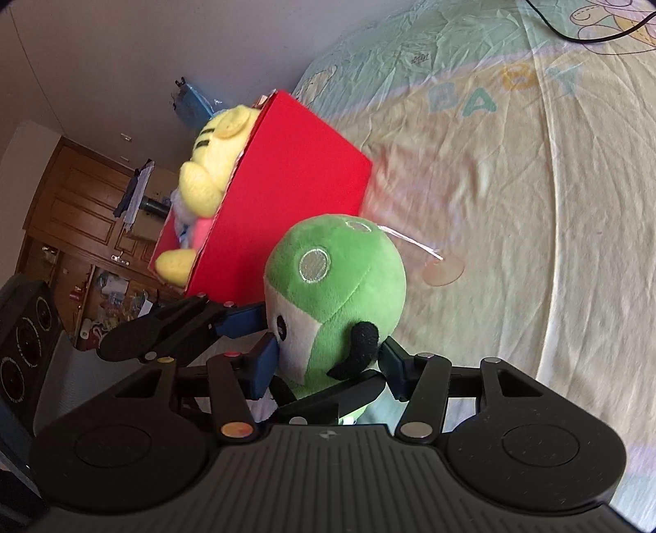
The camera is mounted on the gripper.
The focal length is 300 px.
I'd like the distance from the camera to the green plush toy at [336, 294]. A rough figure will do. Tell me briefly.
I'd estimate 10 centimeters.

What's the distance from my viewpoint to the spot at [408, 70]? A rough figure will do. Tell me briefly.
33 centimeters from the camera.

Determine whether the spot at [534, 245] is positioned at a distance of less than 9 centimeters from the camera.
No

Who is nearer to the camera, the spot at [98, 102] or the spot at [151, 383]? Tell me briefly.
Closer: the spot at [151, 383]

